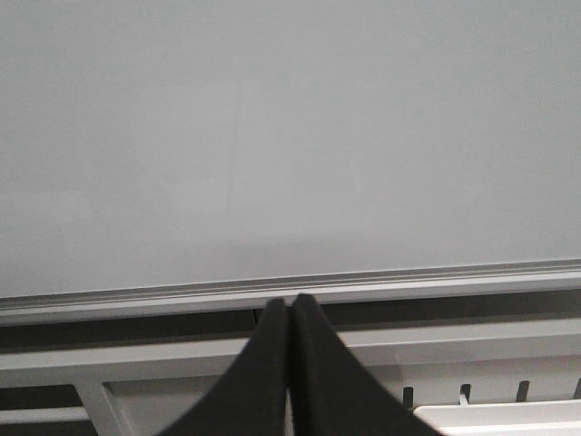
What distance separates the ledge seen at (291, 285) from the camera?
27.0 centimeters.
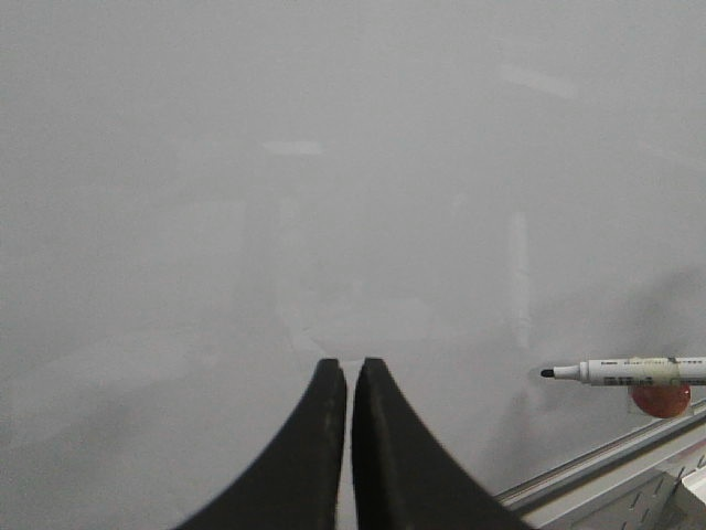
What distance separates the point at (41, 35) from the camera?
14.2 centimeters.
